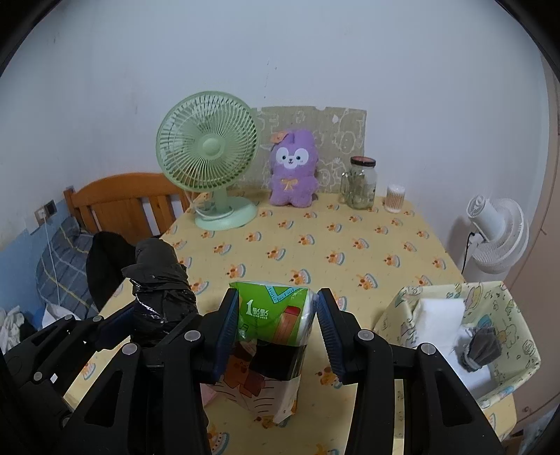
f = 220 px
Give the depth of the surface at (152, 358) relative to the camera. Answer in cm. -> It's roughly 6.3 cm from the lens.
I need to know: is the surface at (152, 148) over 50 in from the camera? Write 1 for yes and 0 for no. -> 0
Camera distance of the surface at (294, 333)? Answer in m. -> Looks like 0.092 m.
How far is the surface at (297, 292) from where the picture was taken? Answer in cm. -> It's roughly 10.0 cm from the lens.
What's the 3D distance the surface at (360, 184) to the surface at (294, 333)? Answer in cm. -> 52.0 cm
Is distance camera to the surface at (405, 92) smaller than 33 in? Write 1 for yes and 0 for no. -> 1
